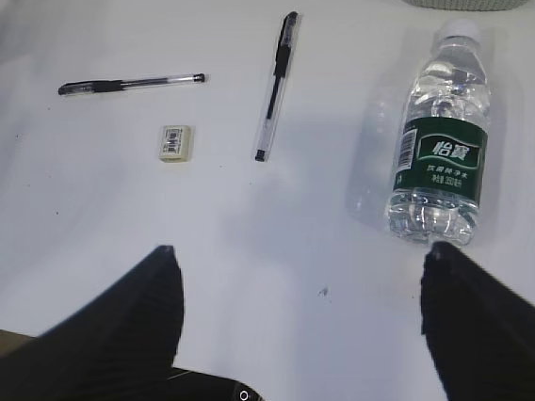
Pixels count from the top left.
<question>To put a marker next to the bottle cap located at (x=457, y=27) on the side farthest from the small white barcoded block located at (x=174, y=150), should it go on the left or right of the bottle cap located at (x=457, y=27) in the photo?</question>
<answer>right</answer>
<question>After swapping the small white barcoded block located at (x=174, y=150) with the bottle cap located at (x=457, y=27), is the bottle cap located at (x=457, y=27) on the left or right side of the small white barcoded block located at (x=174, y=150), as seen by the camera?</question>
<answer>left</answer>
